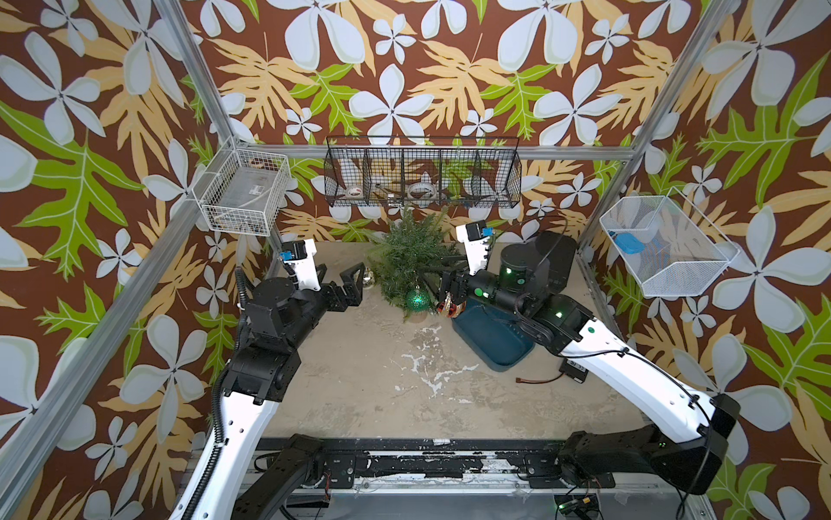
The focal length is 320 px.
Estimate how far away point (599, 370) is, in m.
0.461
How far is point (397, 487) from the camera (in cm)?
74.6
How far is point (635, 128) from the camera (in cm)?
92.2
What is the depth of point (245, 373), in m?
0.444
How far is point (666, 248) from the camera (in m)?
0.849
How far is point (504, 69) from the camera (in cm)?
79.3
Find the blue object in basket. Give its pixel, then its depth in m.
(628, 242), 0.877 m
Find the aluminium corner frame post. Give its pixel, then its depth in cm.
(179, 28), 70.9 cm
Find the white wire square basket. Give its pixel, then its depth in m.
(244, 191), 0.875 m
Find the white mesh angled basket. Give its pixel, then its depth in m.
(683, 252), 0.795 m
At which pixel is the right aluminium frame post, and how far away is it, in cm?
(708, 27), 71.6 cm
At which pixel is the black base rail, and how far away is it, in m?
(345, 463), 0.764 m
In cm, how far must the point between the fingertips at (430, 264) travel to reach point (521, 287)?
20.6
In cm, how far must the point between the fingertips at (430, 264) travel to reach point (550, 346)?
26.8
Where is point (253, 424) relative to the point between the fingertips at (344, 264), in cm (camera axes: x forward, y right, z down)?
-22.7, -7.0, 22.0
